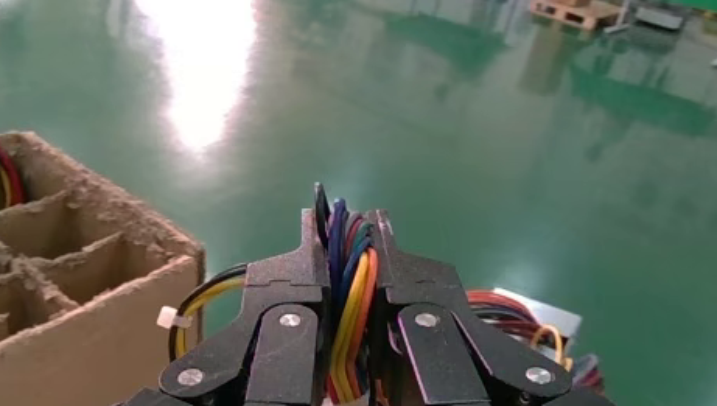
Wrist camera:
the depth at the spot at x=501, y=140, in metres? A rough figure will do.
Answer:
3.8 m
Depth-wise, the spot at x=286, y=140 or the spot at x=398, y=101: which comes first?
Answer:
the spot at x=286, y=140
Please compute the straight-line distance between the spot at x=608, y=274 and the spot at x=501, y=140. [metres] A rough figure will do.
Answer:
1.2 m
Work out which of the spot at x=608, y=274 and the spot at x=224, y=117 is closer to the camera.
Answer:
the spot at x=608, y=274
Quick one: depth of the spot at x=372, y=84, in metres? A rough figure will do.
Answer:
4.1 m
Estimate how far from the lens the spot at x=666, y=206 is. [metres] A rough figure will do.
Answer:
3.4 m
